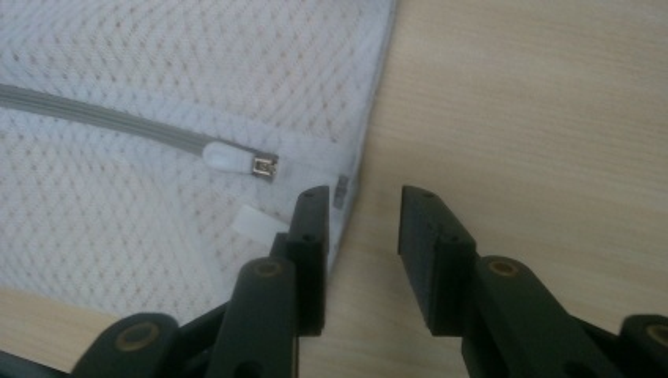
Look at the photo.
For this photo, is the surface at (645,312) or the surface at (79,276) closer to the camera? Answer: Should be the surface at (645,312).
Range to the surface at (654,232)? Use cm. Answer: Roughly 12.1 cm from the viewpoint.
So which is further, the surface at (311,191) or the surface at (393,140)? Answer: The surface at (393,140) sits farther back.
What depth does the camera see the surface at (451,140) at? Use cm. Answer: Close to 12.7 cm.
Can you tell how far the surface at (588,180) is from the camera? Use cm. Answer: Around 12.2 cm.
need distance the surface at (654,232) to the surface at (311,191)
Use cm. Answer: Somewhere around 12.4 cm.
